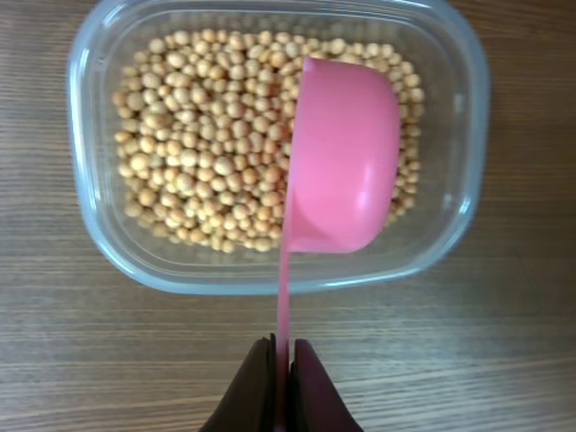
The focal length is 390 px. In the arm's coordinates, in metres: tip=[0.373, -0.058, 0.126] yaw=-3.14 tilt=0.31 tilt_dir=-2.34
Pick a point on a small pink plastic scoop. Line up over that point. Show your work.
Small pink plastic scoop: pixel (347, 120)
Spot straight below the gripper: (246, 265)
Gap right in the image ≈ 0.025 m
Gap up in the image ≈ 0.057 m
Image right, in the arm's axes = (cos(yaw), sin(yaw)) = (cos(-3.14), sin(-3.14)) = (-1.000, -0.002)
Image up, in the arm's axes = (-sin(yaw), cos(yaw)) = (0.002, -1.000)
Move = gap right × image right + gap up × image up = 0.025 × (-1.000, -0.002) + 0.057 × (0.002, -1.000) = (-0.025, -0.057) m
New position = tip + move = (0.373, -0.058) + (-0.025, -0.057) = (0.348, -0.115) m
Length of the move = √((-0.025)² + (-0.057)²) = 0.062 m
Lined up to begin with (within 0.02 m)? 0.062 ≥ 0.02, so no
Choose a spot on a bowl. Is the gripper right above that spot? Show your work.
Bowl: pixel (424, 28)
Spot straight below the gripper: (246, 265)
Gap right in the image ≈ 0.073 m
Gap up in the image ≈ 0.096 m
Image right, in the arm's axes = (cos(yaw), sin(yaw)) = (cos(-3.14), sin(-3.14)) = (-1.000, -0.002)
Image up, in the arm's axes = (-sin(yaw), cos(yaw)) = (0.002, -1.000)
Move = gap right × image right + gap up × image up = 0.073 × (-1.000, -0.002) + 0.096 × (0.002, -1.000) = (-0.073, -0.096) m
New position = tip + move = (0.373, -0.058) + (-0.073, -0.096) = (0.300, -0.154) m
Length of the move = √((-0.073)² + (-0.096)²) = 0.121 m
Lined up (within 0.02 m)? 0.121 ≥ 0.02, so no
